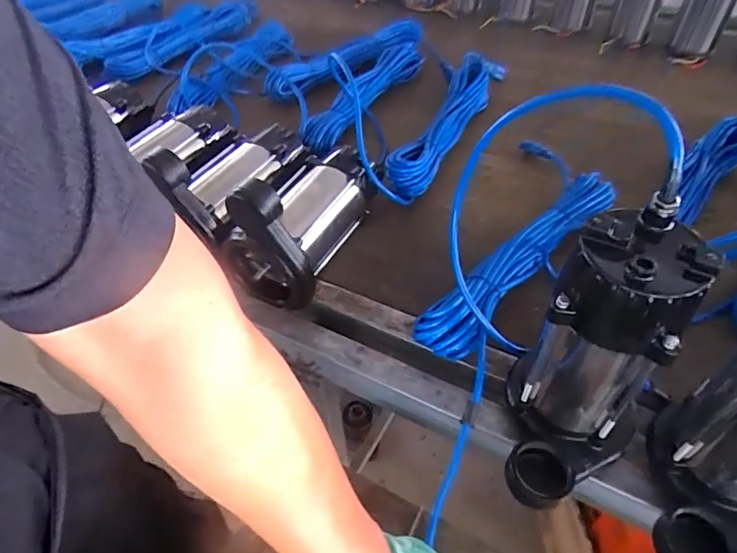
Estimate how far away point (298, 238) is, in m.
0.575
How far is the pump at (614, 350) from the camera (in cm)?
39.5
